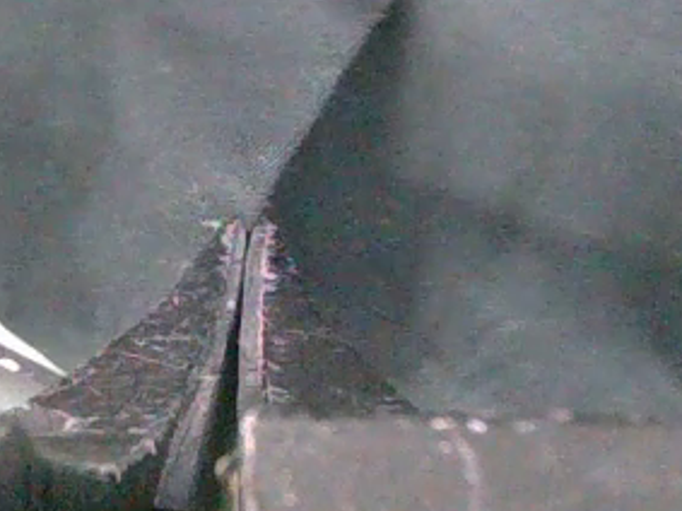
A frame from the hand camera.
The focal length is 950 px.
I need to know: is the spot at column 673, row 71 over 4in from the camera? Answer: Yes.
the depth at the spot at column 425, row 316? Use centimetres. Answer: 18.8cm, roughly.
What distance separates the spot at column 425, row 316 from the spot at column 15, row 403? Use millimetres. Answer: The distance is about 125mm.
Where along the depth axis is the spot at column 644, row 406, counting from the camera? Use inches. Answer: The spot at column 644, row 406 sits about 7.0in away.
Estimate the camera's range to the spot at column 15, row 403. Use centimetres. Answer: The depth is 25.4cm.
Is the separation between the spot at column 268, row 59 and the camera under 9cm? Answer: No.
